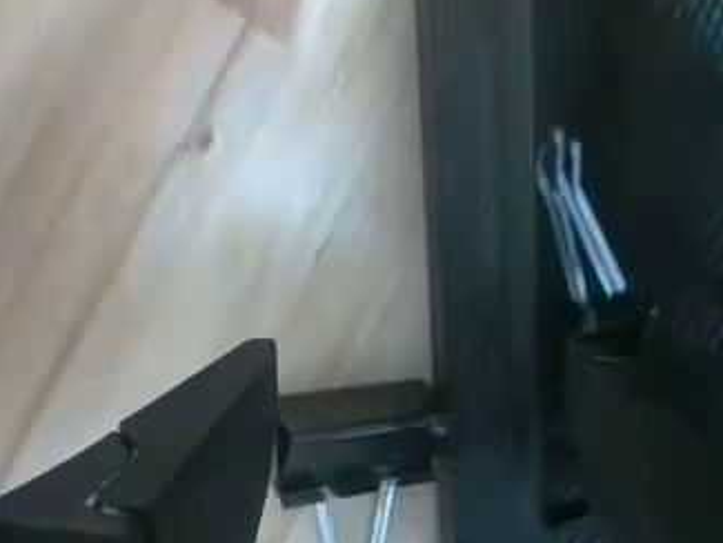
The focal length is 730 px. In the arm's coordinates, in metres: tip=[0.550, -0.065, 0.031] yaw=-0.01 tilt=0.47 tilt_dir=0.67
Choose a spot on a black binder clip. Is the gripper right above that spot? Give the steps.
Black binder clip: at (359, 446)
Spot straight below the gripper: (336, 325)
Gap right in the picture ≈ 0.002 m
Gap up in the picture ≈ -0.022 m
Picture right, in the arm's axes = (cos(yaw), sin(yaw)) = (cos(-0.01), sin(-0.01)) = (1.000, -0.010)
Picture up, in the arm's axes = (-sin(yaw), cos(yaw)) = (0.010, 1.000)
Move = gap right × picture right + gap up × picture up = 0.002 × (1.000, -0.010) + (-0.022) × (0.010, 1.000) = (0.002, -0.022) m
New position = tip + move = (0.550, -0.065) + (0.002, -0.022) = (0.552, -0.087) m
Length of the move = √(0.002² + (-0.022)²) = 0.022 m
Lined up (within 0.02 m)? 0.022 ≥ 0.02, so no
